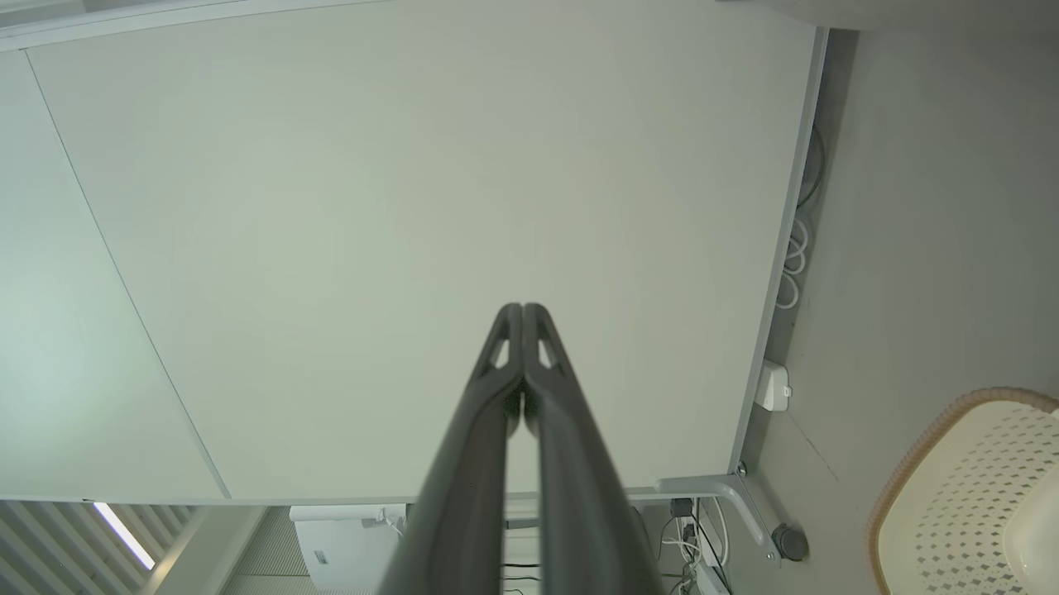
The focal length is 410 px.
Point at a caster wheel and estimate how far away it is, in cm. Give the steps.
Pixel: (788, 538)
Endpoints: (781, 524), (800, 559)
Apparent size = √((800 - 781)² + (559 - 524)²) = 40 px
Physical size ≈ 7.0 cm
Distance = focal length · physical size / apparent size = 410 · 7.0 / 40 = 71.8 cm
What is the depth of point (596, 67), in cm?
56.4
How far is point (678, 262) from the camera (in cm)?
69.1
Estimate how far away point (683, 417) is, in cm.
84.0
